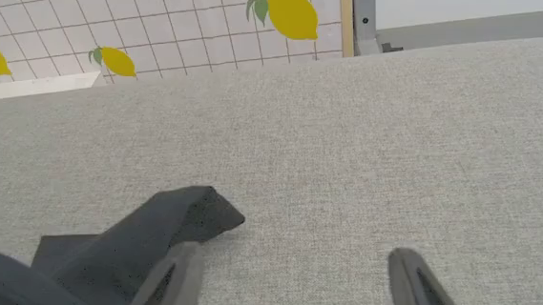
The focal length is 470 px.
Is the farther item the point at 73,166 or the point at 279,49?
the point at 279,49

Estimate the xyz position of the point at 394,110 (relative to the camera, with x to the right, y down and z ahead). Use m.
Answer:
(0.074, -0.025, 0.289)

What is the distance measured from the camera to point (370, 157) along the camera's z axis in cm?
25.1

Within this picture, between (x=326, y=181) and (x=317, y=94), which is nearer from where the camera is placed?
(x=326, y=181)

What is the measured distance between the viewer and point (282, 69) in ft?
1.186

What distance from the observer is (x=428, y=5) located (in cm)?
99.3

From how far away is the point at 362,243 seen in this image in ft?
0.664

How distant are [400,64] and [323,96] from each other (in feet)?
0.224

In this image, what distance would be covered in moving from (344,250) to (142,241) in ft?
0.282

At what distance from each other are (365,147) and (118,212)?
136 millimetres

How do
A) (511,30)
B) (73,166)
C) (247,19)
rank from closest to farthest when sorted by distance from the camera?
(73,166) < (247,19) < (511,30)

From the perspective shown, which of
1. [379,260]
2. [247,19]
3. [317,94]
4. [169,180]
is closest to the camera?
[379,260]

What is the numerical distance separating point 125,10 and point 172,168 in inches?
25.90

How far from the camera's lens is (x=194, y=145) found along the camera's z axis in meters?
0.284

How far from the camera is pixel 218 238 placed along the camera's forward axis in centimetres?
21.6

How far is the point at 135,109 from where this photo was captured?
0.338m

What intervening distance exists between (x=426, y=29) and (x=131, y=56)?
1.974 ft

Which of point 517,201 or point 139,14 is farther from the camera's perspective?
point 139,14

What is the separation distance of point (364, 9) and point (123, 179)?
83.7 centimetres

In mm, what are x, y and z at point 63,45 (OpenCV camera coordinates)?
(-381, -194, 892)

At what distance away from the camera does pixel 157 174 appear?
10.38 inches

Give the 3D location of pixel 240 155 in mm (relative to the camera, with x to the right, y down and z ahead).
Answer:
(-17, 2, 268)

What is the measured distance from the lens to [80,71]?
0.922 metres
